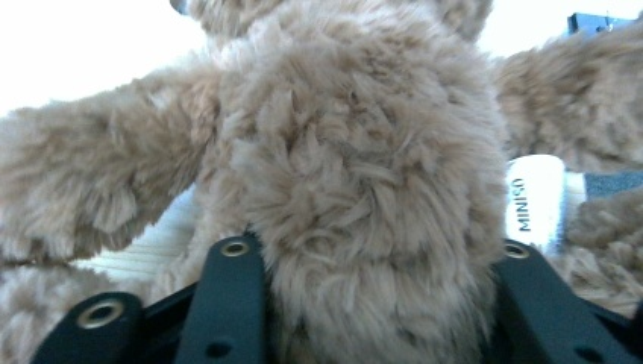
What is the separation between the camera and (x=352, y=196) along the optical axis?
71 mm

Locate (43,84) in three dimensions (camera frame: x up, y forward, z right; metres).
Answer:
(0.061, 0.205, -0.174)

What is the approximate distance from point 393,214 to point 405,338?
0.080 ft

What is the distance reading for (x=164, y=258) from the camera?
0.163m

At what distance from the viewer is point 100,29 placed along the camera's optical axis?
8.79 inches

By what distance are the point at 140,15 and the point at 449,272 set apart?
26.0cm

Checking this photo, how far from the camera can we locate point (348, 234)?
0.069 m

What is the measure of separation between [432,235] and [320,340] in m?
0.031

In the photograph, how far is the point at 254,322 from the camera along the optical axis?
5.6 centimetres

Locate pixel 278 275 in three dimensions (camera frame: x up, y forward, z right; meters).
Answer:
(-0.020, 0.070, -0.009)

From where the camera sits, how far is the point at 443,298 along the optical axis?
0.215ft

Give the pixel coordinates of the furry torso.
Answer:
[357,152]

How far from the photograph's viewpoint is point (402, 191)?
7.0cm

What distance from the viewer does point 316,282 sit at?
0.221ft

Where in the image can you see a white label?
[536, 200]
